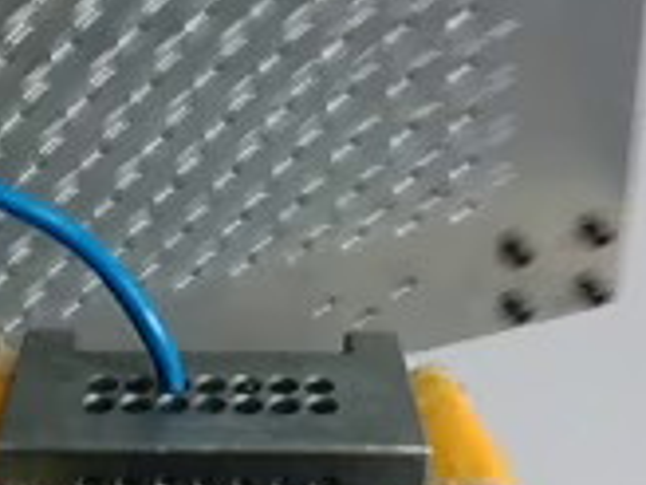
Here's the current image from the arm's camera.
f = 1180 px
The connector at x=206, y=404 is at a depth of 11.5 centimetres.
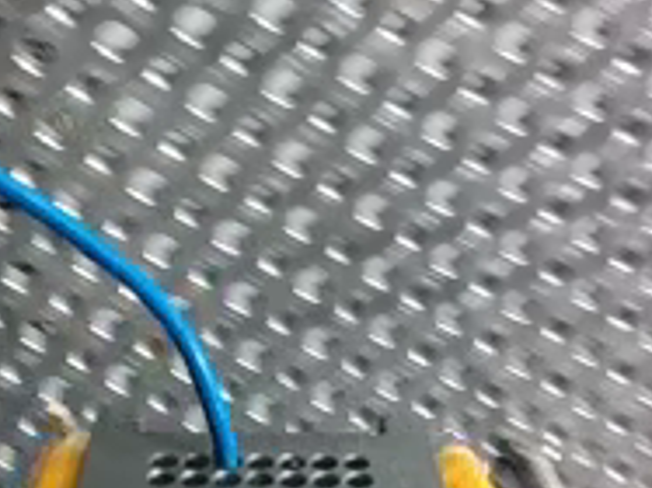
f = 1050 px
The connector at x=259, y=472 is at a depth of 11.6 centimetres.
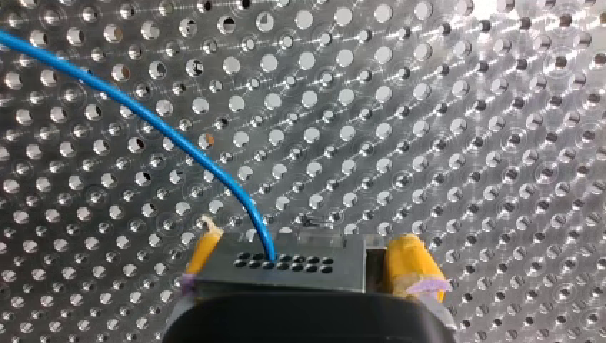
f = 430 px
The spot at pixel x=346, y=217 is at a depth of 25.7 centimetres.
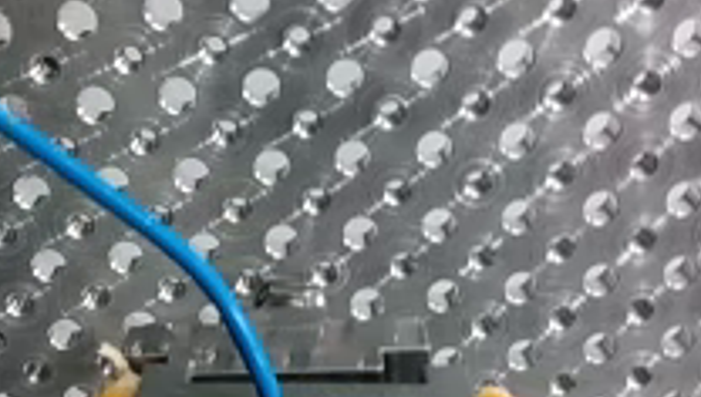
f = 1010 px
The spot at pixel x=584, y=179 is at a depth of 25.5 centimetres.
